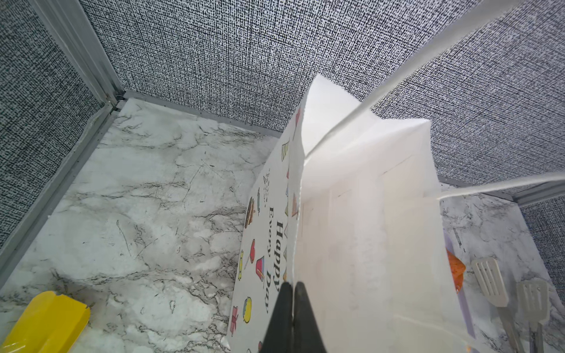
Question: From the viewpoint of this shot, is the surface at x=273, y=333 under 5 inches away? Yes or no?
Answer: yes

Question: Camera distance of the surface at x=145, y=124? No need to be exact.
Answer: roughly 40 centimeters

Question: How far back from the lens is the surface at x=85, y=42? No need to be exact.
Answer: roughly 35 centimeters

